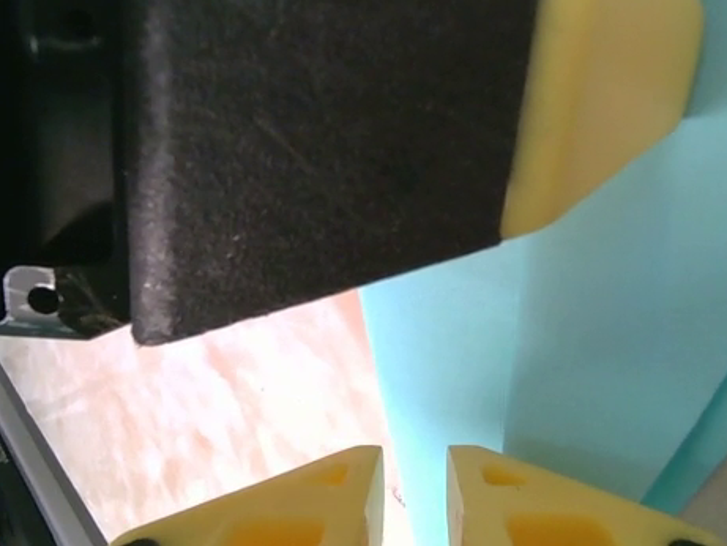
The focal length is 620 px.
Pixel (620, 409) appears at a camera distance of 0.092 m.
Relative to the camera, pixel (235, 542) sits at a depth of 0.072 m.
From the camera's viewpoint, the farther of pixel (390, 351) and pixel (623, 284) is pixel (390, 351).
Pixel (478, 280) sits 0.110 m from the camera.
